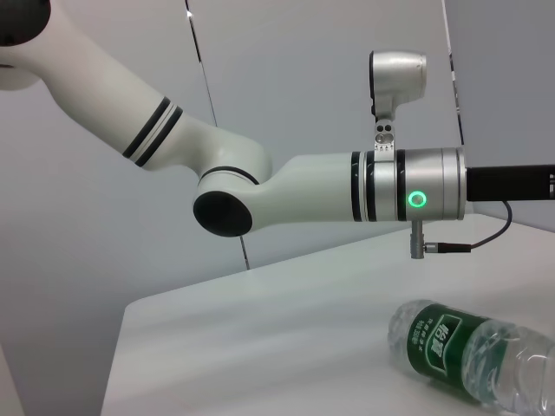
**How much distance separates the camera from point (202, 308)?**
722 mm

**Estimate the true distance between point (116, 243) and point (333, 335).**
415 mm

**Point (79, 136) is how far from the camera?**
779 mm

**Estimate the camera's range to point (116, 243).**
817 mm

